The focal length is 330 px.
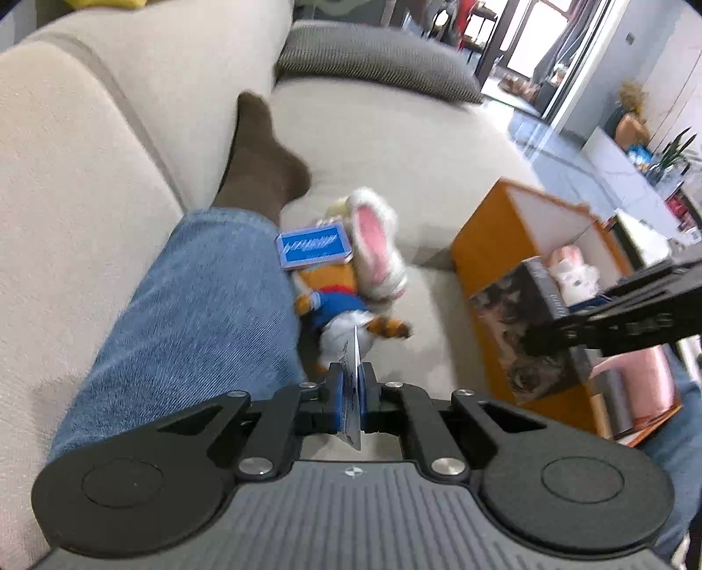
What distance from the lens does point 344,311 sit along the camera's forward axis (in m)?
0.250

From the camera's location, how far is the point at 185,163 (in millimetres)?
277

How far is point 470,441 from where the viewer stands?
0.244 ft

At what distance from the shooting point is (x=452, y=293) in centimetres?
36.1

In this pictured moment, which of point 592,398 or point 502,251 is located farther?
point 502,251

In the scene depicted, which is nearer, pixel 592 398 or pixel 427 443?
pixel 427 443

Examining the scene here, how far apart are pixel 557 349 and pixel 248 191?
32.0cm

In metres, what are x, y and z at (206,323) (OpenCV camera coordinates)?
(-0.085, 0.017, 0.170)

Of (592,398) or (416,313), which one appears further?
(416,313)

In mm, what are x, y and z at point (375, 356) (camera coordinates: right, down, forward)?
(19, 58, 294)

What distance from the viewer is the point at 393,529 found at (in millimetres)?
42

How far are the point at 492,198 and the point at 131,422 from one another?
1.185ft

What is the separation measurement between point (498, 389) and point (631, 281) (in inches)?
6.78

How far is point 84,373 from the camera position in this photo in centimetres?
14.3

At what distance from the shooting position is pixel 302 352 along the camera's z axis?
269 millimetres

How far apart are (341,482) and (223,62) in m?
0.494

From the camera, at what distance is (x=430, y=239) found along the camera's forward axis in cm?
39.9

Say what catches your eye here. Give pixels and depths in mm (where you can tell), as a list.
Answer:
- thin white printed card [353, 407]
- beige fabric sofa [395, 140]: 522 mm
